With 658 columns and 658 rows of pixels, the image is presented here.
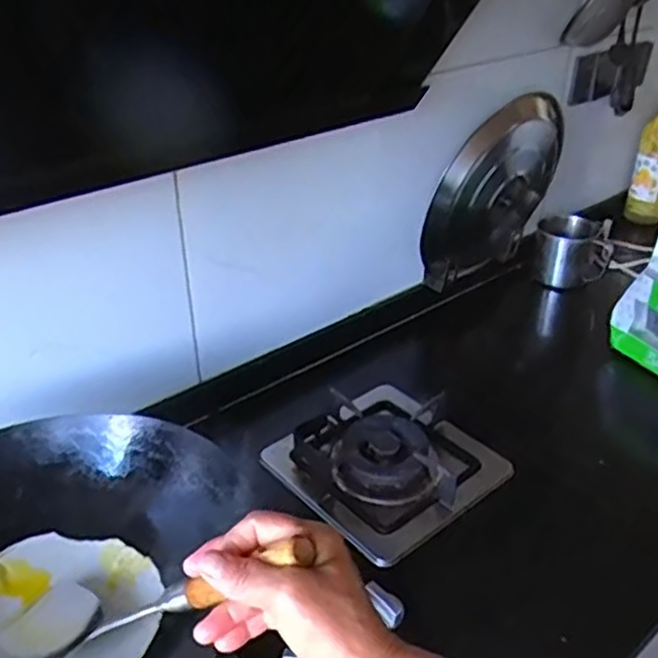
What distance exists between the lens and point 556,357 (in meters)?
1.341

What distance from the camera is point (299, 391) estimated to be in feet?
4.355

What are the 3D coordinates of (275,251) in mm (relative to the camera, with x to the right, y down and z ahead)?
(-83, -121, 1083)

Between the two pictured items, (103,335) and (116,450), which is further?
(103,335)

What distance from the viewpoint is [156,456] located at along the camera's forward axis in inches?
28.52

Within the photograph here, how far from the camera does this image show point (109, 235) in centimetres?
80.3

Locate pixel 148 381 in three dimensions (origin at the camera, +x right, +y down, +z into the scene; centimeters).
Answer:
(-23.3, 6.8, 89.7)

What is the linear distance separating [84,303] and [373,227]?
0.474 m

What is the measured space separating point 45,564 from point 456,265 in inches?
31.38

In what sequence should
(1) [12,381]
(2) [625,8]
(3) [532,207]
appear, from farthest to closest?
1. (3) [532,207]
2. (2) [625,8]
3. (1) [12,381]

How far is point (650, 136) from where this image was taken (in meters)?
1.378

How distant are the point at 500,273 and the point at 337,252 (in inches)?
14.44

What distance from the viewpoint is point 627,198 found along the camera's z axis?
1500 millimetres

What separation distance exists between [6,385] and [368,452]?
427 millimetres

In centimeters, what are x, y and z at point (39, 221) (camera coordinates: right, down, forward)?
(-31.2, -11.6, 74.9)

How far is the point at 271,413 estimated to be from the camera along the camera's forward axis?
1.284 m

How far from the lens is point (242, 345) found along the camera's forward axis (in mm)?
1046

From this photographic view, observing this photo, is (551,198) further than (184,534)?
Yes

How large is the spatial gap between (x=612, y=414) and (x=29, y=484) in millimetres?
940

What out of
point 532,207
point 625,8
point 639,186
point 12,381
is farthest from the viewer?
point 639,186

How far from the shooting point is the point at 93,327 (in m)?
0.825

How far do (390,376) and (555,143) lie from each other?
53.7cm

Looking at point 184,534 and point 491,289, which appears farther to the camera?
point 491,289
